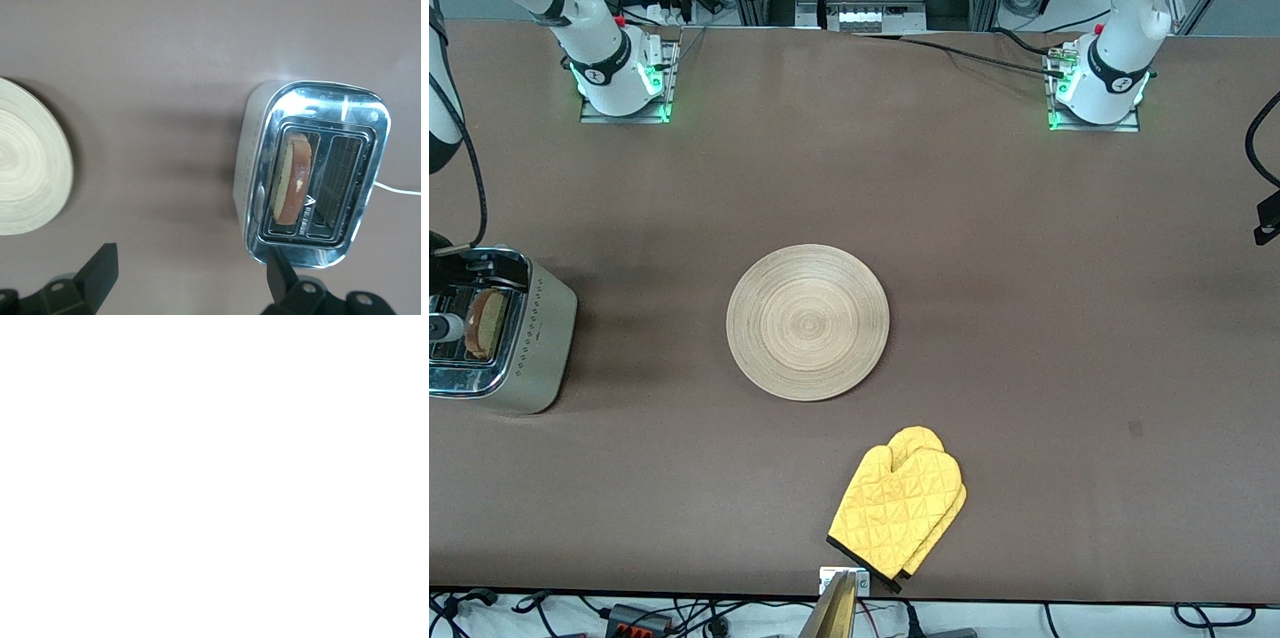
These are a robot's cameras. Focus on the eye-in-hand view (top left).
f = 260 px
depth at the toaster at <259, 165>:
312 millimeters
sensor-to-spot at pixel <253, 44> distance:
437 millimeters
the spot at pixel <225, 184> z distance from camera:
508 millimeters
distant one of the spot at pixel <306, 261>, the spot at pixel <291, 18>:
the spot at pixel <291, 18>
